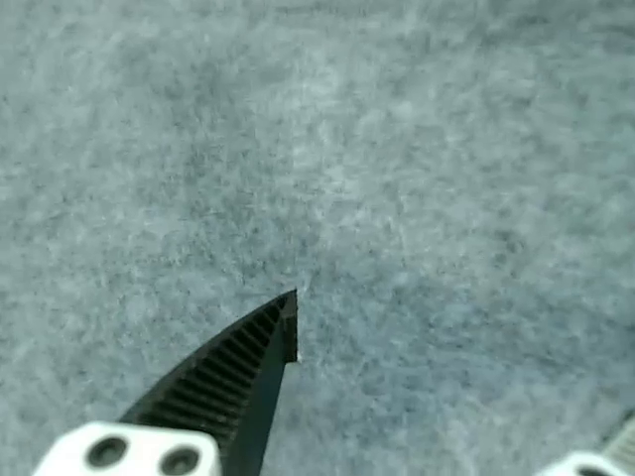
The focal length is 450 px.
The distance from the camera to the point at (x=431, y=211) is 129 millimetres.
The depth of the point at (x=55, y=34) is 190 millimetres.
The point at (x=420, y=75) has a depth from the camera of 140 millimetres.
The range from the camera to the point at (x=404, y=356) is 122 millimetres.
The camera's distance to the point at (x=113, y=276) is greater than its distance to the point at (x=173, y=412) by 70 millimetres.
In this image, the depth of the point at (x=16, y=369) is roughly 158 millimetres.
